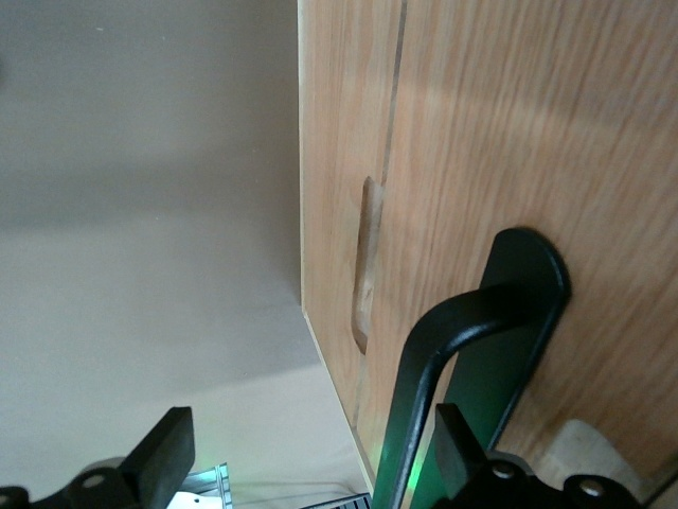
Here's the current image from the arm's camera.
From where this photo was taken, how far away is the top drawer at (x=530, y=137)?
109 millimeters.
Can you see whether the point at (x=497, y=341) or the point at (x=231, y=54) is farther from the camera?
The point at (x=231, y=54).
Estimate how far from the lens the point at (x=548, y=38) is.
99 millimeters.
